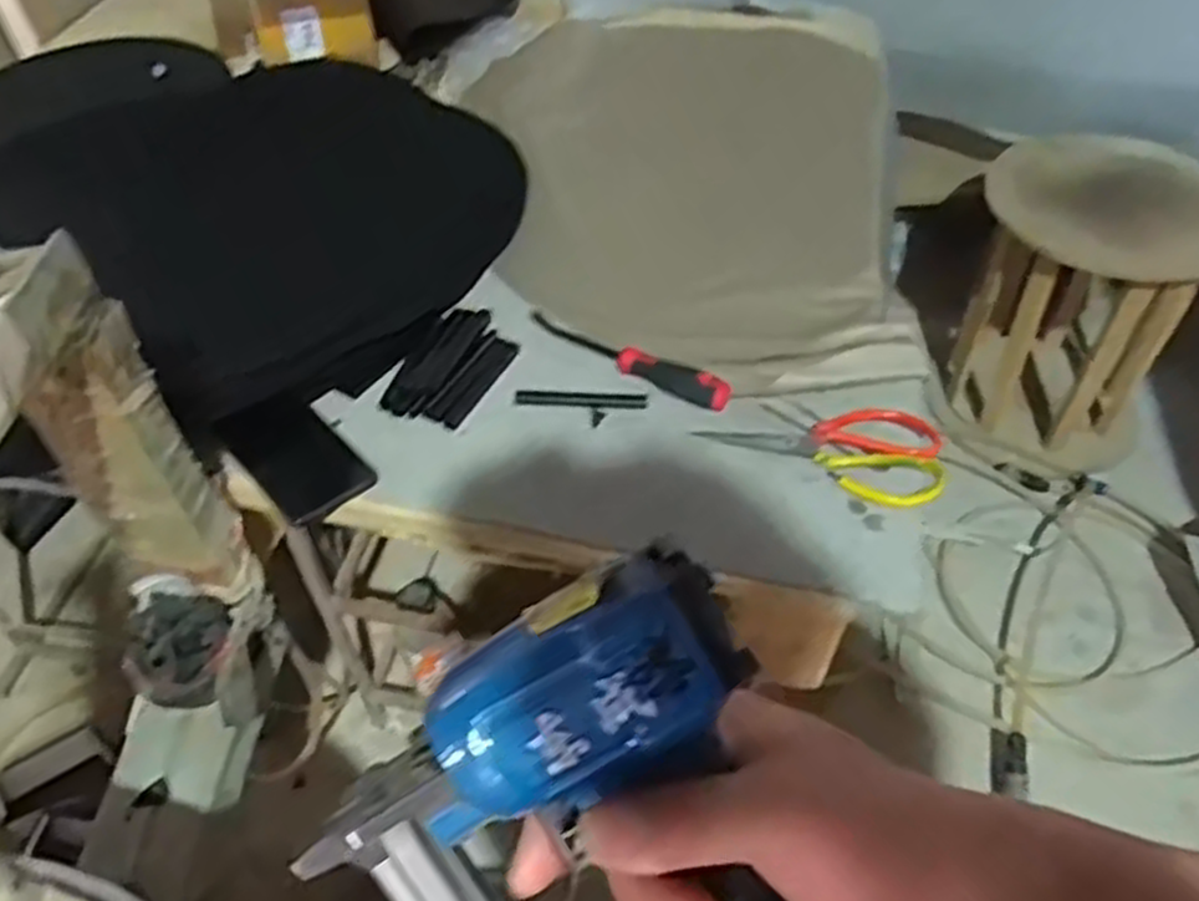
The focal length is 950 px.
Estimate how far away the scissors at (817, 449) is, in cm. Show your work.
Edges: (697, 434), (938, 457)
Real span across the line of sight ~ 19.9 cm
Span in pixels = sqrt((938 - 697)**2 + (457 - 434)**2) = 242 px
Distance = focal length * real span / span in pixels = 950 * 19.9 / 242 = 78.1 cm
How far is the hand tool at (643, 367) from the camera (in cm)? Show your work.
Edges: (530, 316), (731, 396)
Real span across the line of sight ~ 19.0 cm
Span in pixels = sqrt((731 - 530)**2 + (396 - 316)**2) = 216 px
Distance = focal length * real span / span in pixels = 950 * 19.0 / 216 = 83.6 cm
